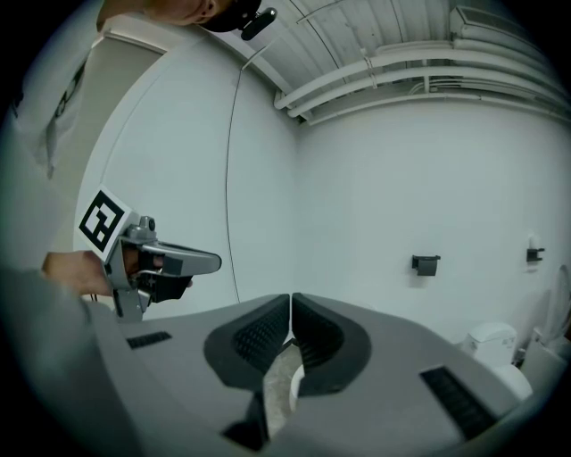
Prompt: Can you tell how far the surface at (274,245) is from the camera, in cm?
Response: approximately 110.2 cm

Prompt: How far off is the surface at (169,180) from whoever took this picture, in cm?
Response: approximately 51.2 cm

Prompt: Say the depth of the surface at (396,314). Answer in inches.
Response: approximately 28.9 in

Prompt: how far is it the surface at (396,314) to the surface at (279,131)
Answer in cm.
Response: approximately 188.0 cm

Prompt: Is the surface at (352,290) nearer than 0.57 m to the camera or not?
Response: no

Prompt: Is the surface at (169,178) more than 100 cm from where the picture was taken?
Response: no

